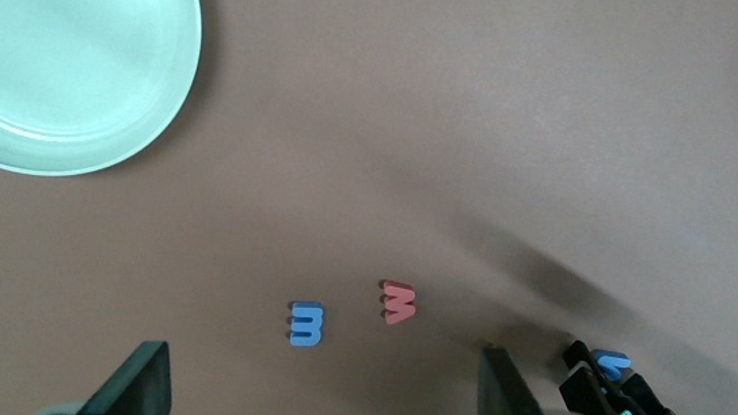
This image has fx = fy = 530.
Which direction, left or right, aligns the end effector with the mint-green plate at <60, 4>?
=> left
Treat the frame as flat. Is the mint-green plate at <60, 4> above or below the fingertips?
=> above
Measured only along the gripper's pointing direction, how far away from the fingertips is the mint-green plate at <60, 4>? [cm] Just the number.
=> 17.3
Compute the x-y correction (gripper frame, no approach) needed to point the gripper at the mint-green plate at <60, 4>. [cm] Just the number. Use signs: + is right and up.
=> -17.5, 15.2
